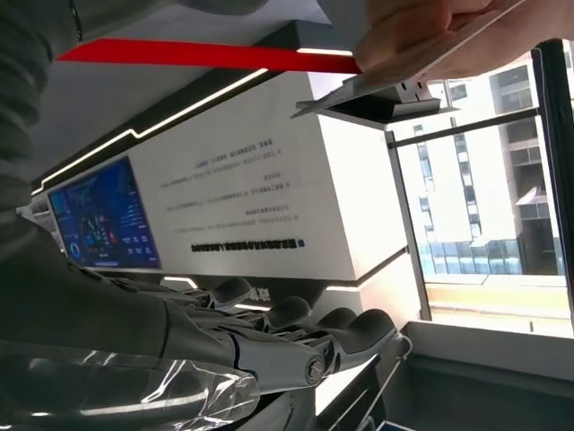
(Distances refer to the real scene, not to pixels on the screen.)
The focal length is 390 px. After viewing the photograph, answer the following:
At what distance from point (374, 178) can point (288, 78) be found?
114.8 cm

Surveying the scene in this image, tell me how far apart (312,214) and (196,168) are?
1.56m

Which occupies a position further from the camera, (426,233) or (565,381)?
(426,233)

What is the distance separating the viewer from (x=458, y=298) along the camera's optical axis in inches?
146.65

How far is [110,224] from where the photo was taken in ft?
18.17

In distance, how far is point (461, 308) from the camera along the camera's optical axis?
372.7 cm

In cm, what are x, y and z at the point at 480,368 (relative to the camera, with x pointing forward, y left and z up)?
(327.3, -166.8, -132.0)

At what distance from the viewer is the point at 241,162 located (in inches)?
145.16

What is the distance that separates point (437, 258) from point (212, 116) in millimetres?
2631

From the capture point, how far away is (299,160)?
3251 millimetres

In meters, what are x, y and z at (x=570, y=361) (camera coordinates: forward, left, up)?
(2.948, -2.218, -1.139)

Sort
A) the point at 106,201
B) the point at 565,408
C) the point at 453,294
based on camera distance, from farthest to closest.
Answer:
1. the point at 106,201
2. the point at 453,294
3. the point at 565,408

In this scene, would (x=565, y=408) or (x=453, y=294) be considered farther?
(x=453, y=294)

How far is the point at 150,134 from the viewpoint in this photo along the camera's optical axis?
4569 mm

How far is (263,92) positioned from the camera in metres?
3.36

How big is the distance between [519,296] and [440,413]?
127.4 centimetres

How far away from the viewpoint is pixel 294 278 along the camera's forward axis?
354.5 centimetres
